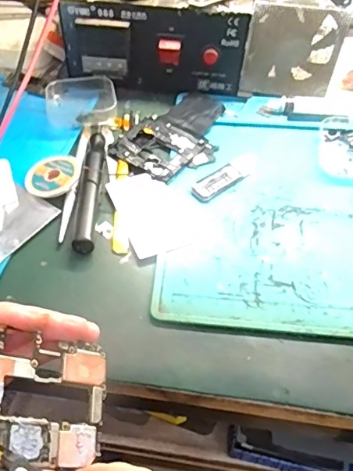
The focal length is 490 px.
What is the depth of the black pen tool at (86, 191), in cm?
38.8
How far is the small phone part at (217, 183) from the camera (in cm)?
39.5
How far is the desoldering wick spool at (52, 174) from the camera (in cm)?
39.6
